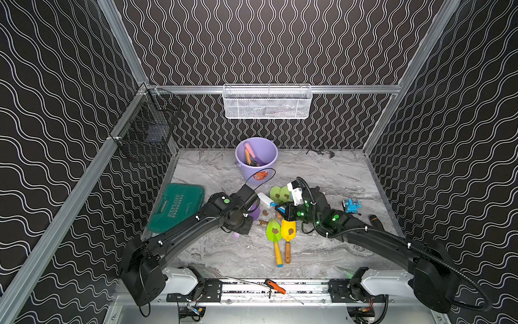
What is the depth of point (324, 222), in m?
0.621
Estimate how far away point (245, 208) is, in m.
0.632
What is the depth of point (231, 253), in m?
0.854
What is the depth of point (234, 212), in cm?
54.9
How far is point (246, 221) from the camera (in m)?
0.711
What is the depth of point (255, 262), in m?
0.827
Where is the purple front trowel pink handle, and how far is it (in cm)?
(259, 161), 112.8 cm
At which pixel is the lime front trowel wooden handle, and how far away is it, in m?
(248, 156), 1.041 m
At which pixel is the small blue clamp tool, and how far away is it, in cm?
(352, 206), 94.4 cm
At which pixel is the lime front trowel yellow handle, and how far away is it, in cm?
(273, 231), 90.9 cm
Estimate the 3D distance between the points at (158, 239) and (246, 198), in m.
0.262
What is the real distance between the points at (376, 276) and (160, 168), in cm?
109.0
